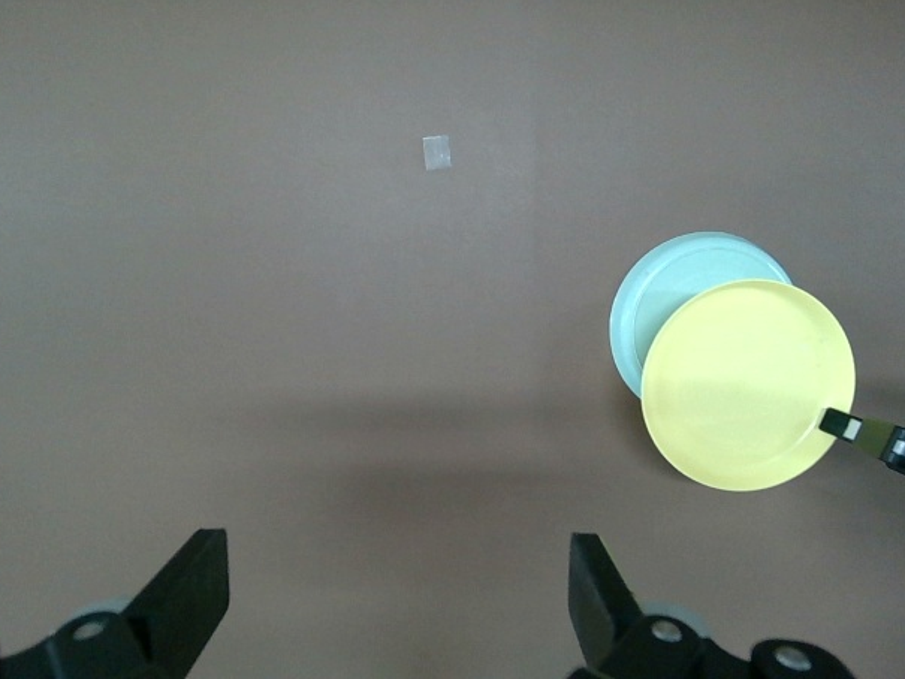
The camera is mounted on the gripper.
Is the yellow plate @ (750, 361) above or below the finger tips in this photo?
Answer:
above
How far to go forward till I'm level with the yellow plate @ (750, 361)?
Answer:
about 32.9cm
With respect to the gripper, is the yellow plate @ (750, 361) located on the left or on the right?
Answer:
right
